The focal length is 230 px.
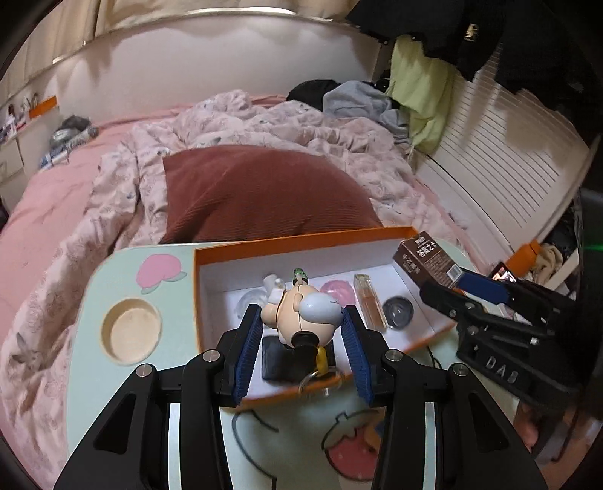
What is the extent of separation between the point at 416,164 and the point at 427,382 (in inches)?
40.88

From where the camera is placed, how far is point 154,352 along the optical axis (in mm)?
171

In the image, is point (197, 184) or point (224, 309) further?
point (197, 184)

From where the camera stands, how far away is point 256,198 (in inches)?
10.85

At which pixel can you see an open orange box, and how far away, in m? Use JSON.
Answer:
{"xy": [301, 241], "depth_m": 0.215}

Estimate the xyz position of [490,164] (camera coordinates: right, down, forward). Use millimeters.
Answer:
(643, -300, 541)

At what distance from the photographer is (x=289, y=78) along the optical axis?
0.95 meters

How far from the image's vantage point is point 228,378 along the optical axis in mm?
66

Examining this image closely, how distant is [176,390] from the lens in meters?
0.06

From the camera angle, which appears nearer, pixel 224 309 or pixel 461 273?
pixel 461 273

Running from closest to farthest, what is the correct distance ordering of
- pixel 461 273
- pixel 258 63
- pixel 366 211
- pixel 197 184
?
pixel 461 273 < pixel 197 184 < pixel 366 211 < pixel 258 63

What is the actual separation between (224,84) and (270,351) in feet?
4.02

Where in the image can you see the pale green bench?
(94, 301)

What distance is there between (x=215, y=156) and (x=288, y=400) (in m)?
0.33

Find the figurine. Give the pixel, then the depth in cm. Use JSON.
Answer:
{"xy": [301, 313], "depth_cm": 10.9}

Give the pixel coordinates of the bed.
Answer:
(49,210)

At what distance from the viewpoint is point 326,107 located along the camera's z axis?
939 mm

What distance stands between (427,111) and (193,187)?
866 millimetres

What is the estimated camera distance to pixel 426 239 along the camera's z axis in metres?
0.17

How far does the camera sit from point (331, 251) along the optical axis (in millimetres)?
237

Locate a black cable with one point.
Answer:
(237, 435)

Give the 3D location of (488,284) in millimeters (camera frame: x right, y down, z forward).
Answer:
(151, 25, 139)
